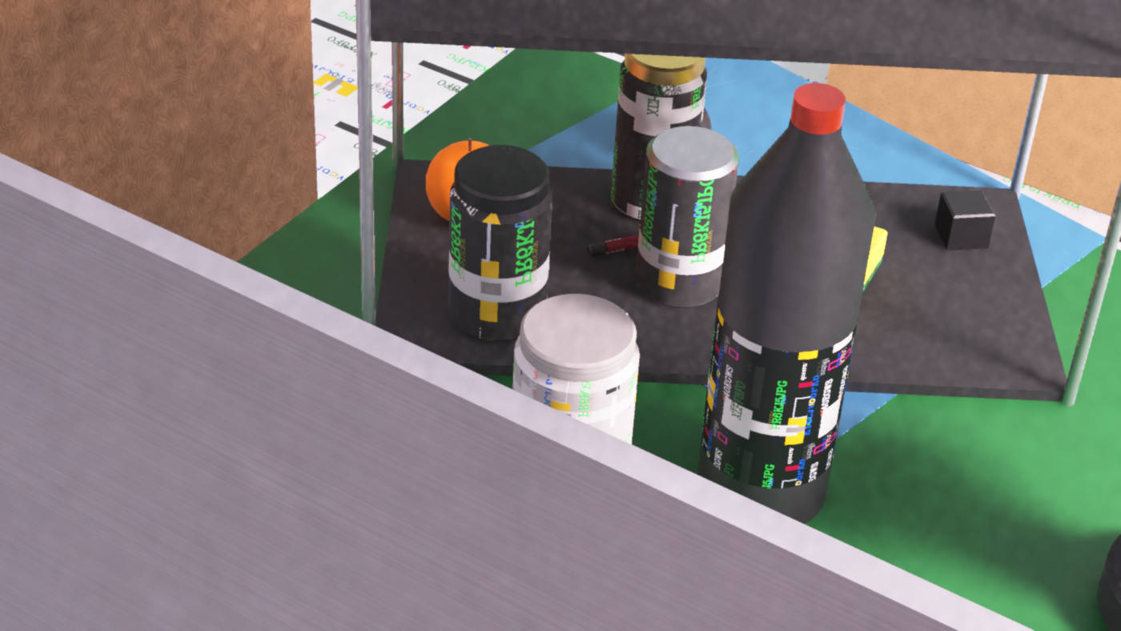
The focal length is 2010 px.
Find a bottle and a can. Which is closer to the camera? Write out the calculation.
Bottle: pixel (788, 313), depth ≈ 120.8 cm
Can: pixel (685, 215), depth ≈ 142.8 cm
Depths: 120.8 < 142.8
Closer: bottle
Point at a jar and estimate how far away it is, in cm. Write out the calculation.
Position in the image: (498, 240)
Edges: (499, 340), (501, 145)
Size in pixels = √((501 - 499)² + (340 - 145)²) = 195 px
Actual size ≈ 14.0 cm
Depth = focal length × actual size / size in pixels = 2010 × 14.0 / 195 = 144.3 cm
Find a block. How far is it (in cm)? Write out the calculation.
Position in the image: (964, 220)
Edges: (935, 221), (994, 218)
Size in pixels = √((994 - 935)² + (221 - 218)²) = 59 px
Actual size ≈ 4.6 cm
Depth = focal length × actual size / size in pixels = 2010 × 4.6 / 59 = 156.7 cm
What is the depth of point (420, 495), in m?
1.082
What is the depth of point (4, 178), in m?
1.148
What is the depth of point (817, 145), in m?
1.165
